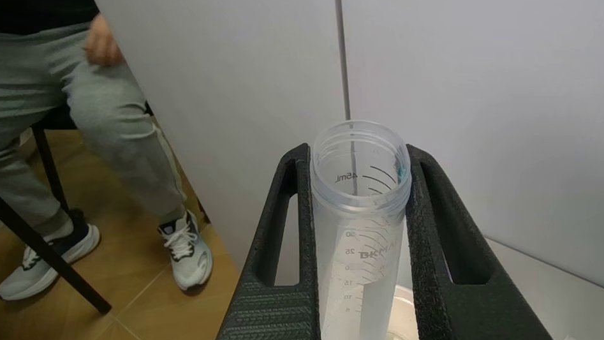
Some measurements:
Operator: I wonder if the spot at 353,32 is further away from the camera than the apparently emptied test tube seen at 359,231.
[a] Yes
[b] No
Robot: a
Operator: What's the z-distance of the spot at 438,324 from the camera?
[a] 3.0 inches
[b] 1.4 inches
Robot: a
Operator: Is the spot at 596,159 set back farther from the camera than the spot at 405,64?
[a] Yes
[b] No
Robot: b
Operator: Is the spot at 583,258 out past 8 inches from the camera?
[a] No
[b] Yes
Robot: b
